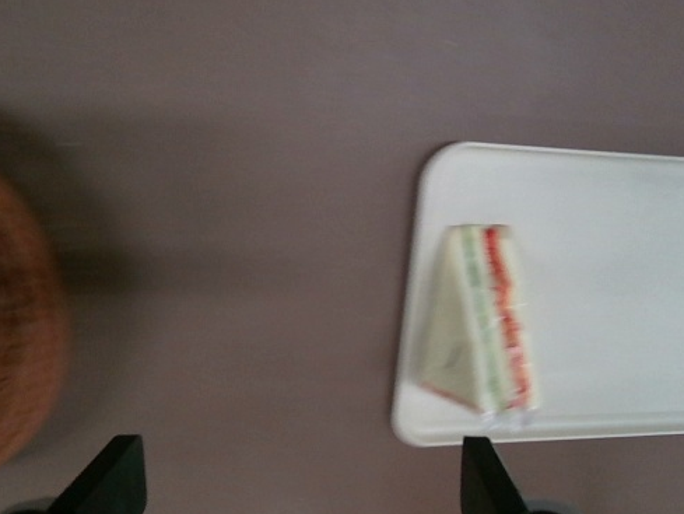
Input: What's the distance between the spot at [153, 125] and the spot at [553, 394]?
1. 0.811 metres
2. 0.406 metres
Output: 2
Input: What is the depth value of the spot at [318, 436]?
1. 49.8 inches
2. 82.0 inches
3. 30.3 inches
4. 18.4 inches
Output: 4
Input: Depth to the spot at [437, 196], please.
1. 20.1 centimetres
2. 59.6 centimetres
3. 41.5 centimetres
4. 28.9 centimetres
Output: 3
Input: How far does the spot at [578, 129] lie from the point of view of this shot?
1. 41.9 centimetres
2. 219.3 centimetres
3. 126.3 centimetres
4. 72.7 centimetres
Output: 1
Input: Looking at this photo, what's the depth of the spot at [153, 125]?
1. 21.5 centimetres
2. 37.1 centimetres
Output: 2
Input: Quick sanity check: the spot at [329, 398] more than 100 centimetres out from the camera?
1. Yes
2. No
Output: 2
